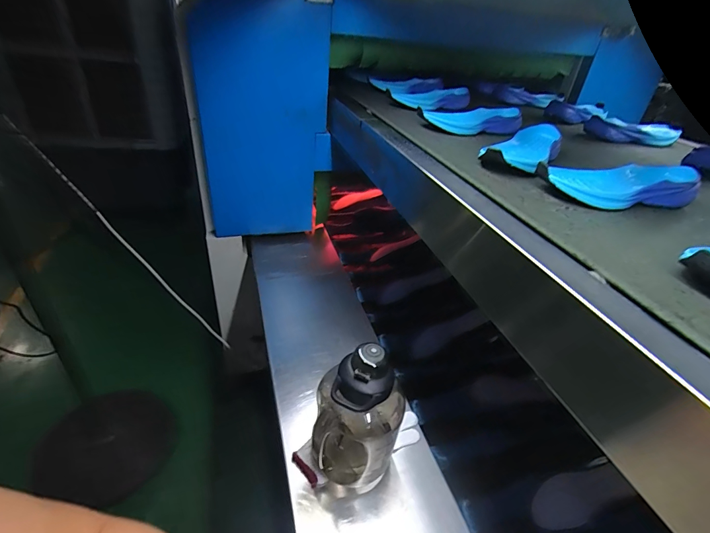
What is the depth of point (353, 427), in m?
0.472
